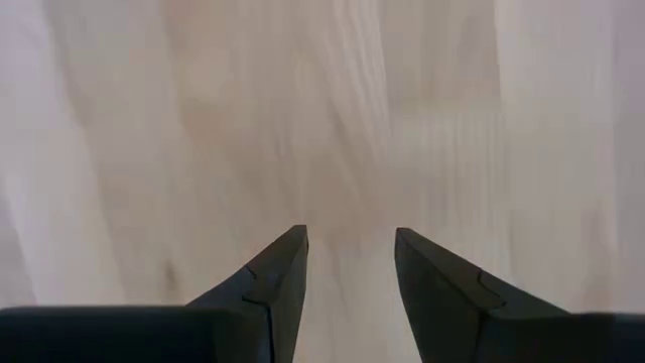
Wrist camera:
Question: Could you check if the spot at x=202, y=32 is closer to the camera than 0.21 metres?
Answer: yes

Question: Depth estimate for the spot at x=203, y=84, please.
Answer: 0.145 metres

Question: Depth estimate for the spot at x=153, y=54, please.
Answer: 0.144 metres

